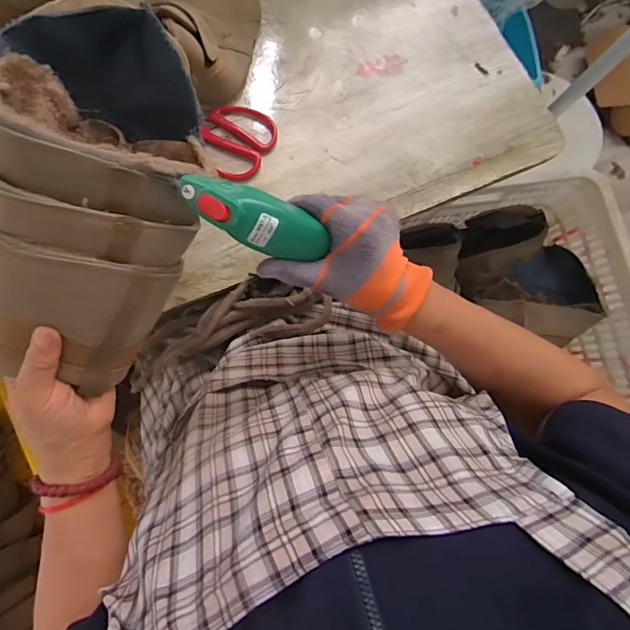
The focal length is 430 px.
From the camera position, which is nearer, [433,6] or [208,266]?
[208,266]

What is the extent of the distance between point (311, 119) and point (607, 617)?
21.49 inches

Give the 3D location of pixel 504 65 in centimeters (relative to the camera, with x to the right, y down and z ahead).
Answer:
(26.6, -35.6, 60.4)

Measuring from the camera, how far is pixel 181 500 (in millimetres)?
304

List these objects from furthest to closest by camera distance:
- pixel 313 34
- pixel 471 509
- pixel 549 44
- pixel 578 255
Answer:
pixel 549 44
pixel 578 255
pixel 313 34
pixel 471 509

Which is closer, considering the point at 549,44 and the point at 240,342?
the point at 240,342

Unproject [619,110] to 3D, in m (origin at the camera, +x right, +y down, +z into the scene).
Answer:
(0.770, -0.529, 1.131)

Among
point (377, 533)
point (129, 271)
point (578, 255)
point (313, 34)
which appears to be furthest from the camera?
point (578, 255)

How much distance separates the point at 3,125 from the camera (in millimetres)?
226

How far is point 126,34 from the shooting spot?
12.29 inches

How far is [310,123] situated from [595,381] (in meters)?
0.430

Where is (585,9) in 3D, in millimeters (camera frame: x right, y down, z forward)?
(827, -944, 1318)

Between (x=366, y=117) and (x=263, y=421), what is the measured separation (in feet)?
1.402

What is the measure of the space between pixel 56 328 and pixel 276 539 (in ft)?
0.646

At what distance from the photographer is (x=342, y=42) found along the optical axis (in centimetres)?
59.3

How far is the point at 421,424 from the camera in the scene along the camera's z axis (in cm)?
31.6

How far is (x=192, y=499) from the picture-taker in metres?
0.299

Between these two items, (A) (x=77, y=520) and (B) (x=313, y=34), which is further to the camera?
(B) (x=313, y=34)

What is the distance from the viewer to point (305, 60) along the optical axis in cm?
57.9

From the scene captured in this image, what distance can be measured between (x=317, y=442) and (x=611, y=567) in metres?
0.154

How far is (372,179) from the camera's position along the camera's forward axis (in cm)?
56.4

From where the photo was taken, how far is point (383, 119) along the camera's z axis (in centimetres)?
56.7

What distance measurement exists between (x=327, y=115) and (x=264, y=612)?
54.2cm
